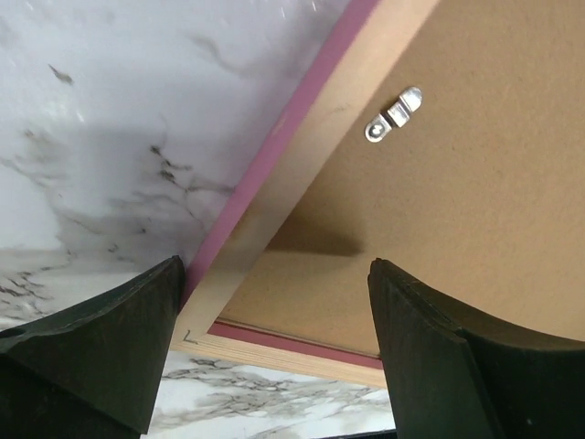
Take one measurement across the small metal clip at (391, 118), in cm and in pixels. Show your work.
Real size ≈ 2.4 cm
Edge pixels: (368, 140), (421, 92)
Size in the image = √((421 − 368)² + (140 − 92)²) = 72 px
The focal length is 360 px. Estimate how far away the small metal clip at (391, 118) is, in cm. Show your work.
Distance = focal length × real size / size in the image = 360 × 2.4 / 72 = 12.0 cm
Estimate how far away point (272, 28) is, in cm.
11.1
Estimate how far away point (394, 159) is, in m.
0.140
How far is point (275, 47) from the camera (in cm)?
11.4
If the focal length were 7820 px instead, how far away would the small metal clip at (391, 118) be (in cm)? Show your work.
Distance = focal length × real size / size in the image = 7820 × 2.4 / 72 = 260.7 cm
